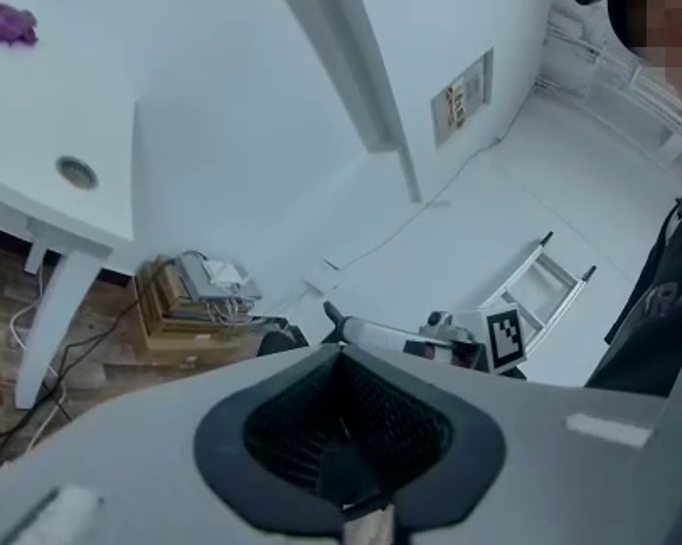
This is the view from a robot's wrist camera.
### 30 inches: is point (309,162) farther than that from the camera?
Yes

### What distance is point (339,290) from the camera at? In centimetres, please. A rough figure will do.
186 centimetres

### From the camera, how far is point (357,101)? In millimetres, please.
934 millimetres

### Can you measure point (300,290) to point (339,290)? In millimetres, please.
285 millimetres

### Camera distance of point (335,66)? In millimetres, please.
751 millimetres

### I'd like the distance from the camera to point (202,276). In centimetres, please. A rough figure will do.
96 centimetres

